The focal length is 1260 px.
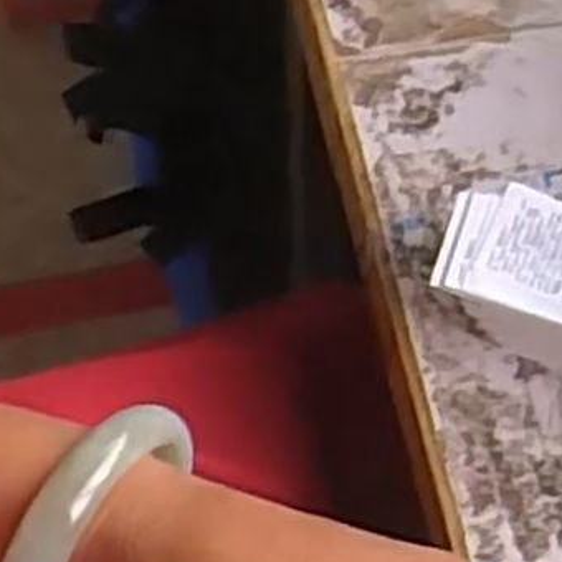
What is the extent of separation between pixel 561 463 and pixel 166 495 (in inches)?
4.82

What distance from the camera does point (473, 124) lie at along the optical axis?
1.275 ft

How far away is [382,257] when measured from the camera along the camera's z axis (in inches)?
14.52

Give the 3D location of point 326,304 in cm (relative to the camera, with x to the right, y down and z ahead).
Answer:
(1.6, 0.9, 44.9)

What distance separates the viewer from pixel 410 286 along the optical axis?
14.29 inches

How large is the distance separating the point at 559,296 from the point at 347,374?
0.117 meters

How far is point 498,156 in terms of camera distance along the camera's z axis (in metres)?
0.384

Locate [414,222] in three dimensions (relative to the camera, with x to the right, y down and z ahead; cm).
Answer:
(3.9, -1.7, 37.3)

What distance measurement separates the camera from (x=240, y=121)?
33.09 inches

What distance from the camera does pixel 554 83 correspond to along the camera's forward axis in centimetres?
39.5

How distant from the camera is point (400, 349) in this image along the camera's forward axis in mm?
359

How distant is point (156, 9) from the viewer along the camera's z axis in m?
0.935

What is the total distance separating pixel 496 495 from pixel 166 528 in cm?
11.2

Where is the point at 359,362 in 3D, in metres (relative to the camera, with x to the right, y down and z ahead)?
(0.027, 0.028, 0.436)

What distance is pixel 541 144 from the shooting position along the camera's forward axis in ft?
1.264
